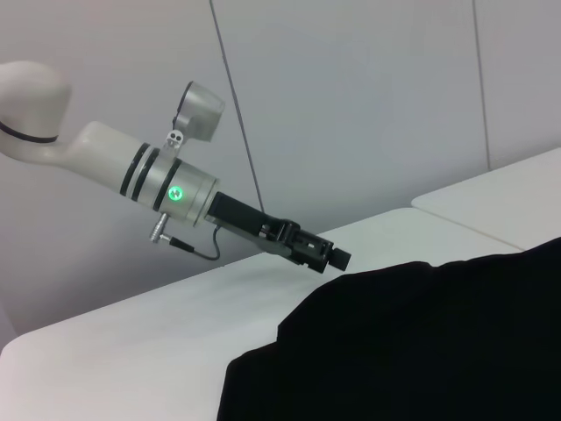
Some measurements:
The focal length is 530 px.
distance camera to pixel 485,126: 88.1 centimetres
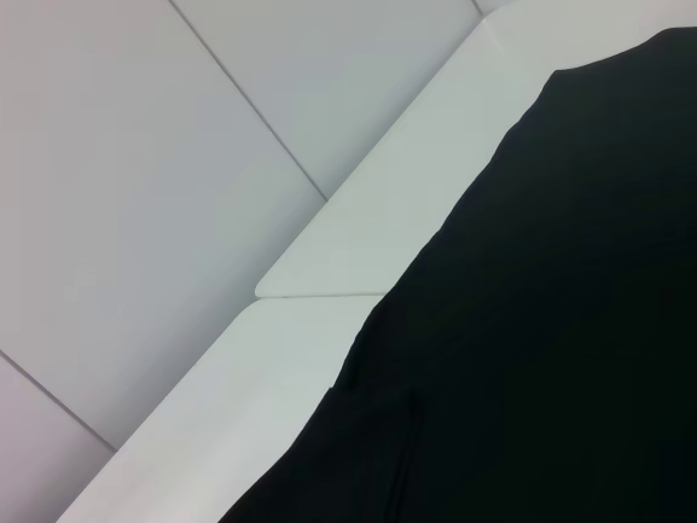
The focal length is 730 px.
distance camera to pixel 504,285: 52.4 centimetres
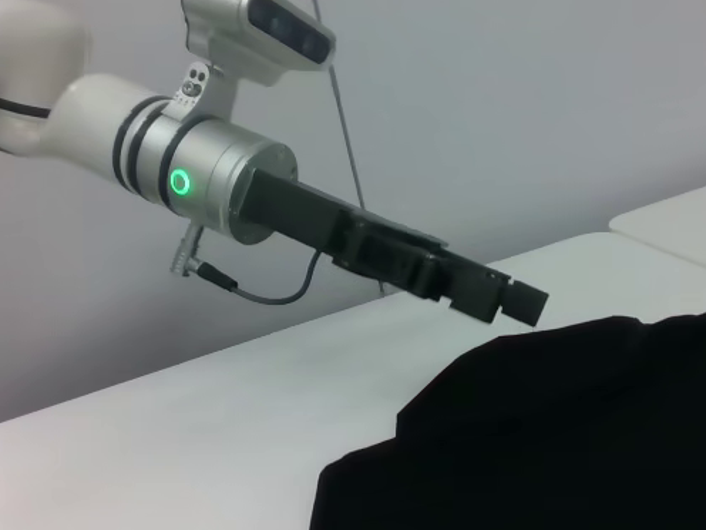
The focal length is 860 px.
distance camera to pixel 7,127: 49.6 centimetres
